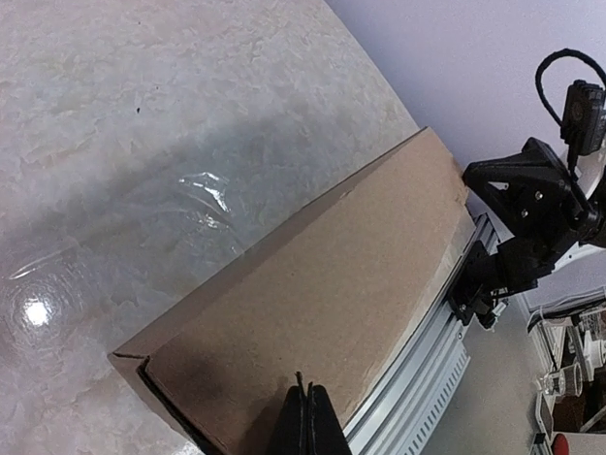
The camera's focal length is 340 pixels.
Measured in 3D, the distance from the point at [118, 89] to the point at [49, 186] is 130 mm.
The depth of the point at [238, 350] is 100 mm.
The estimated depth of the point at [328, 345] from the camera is 117 mm.
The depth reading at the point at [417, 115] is 712 mm.
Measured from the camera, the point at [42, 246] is 220 mm away.
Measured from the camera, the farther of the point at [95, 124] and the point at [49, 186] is the point at [95, 124].
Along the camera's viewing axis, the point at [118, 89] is 304 mm out.
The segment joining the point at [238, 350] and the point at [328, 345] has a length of 34 mm.
